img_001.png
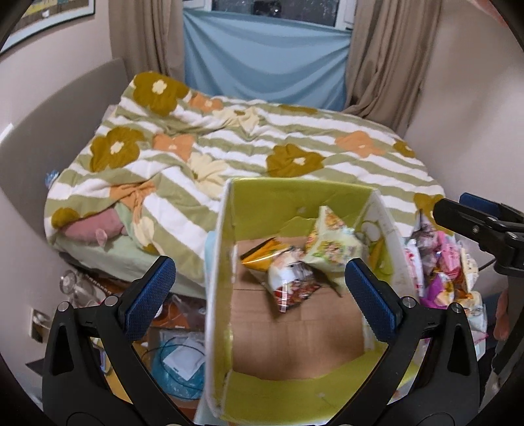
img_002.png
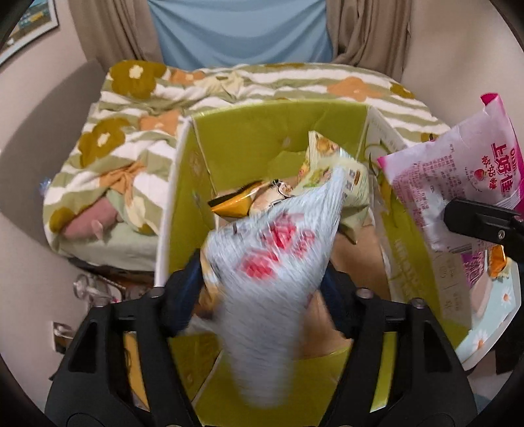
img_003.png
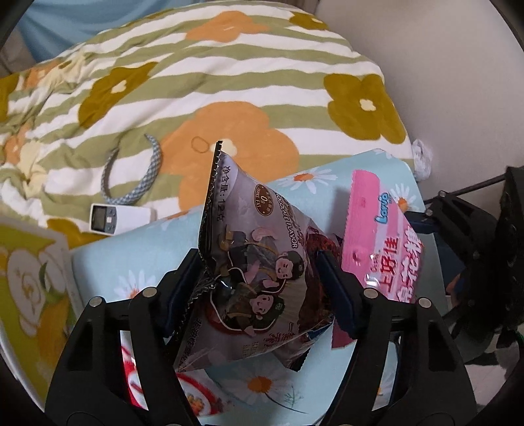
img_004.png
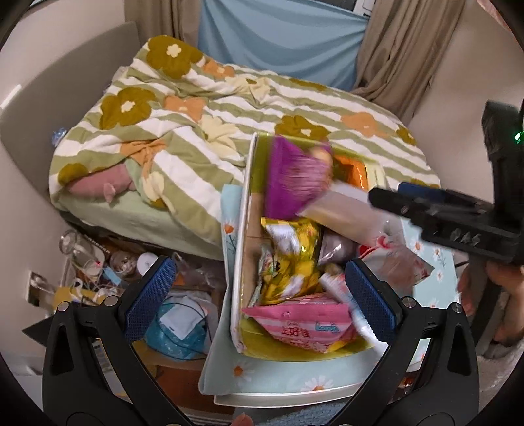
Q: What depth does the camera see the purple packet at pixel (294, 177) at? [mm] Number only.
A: 255
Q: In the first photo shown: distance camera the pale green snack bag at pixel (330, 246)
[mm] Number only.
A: 272
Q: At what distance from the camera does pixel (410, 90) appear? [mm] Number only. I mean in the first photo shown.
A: 986
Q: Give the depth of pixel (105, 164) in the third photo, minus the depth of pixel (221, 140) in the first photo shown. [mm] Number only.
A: -534
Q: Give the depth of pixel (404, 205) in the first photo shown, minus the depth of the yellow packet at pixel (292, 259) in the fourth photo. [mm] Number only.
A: 490
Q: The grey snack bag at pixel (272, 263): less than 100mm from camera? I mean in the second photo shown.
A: Yes.
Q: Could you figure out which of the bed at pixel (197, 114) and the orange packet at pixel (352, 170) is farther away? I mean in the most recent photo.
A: bed
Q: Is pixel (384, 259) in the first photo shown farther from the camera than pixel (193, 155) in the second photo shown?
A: Yes.
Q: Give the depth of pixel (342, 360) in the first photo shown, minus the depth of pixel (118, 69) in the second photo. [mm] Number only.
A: -414
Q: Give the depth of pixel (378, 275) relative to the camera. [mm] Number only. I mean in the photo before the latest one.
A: 104
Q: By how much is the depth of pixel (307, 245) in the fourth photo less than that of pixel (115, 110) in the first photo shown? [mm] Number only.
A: 557
